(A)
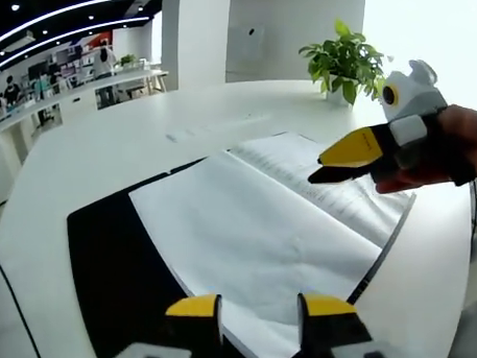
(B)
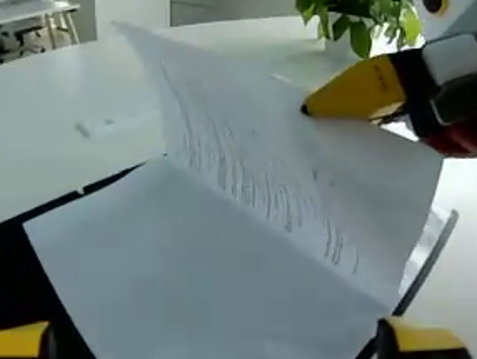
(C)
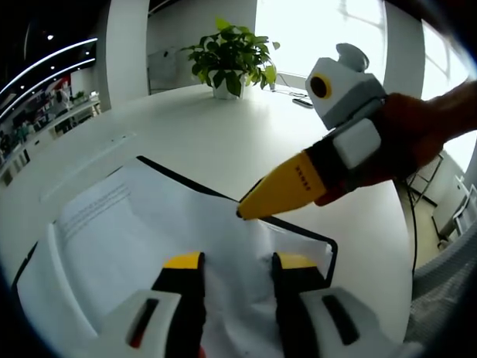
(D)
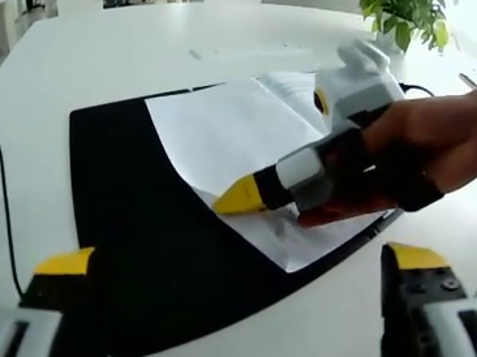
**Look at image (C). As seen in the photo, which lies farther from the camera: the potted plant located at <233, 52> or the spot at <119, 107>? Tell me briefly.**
The spot at <119, 107>, I'd say.

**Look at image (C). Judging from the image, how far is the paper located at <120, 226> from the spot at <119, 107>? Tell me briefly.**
roughly 86.4 cm

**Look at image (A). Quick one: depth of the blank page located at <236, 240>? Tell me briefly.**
The depth is 22.9 cm.

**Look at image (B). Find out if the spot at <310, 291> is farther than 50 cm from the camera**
no

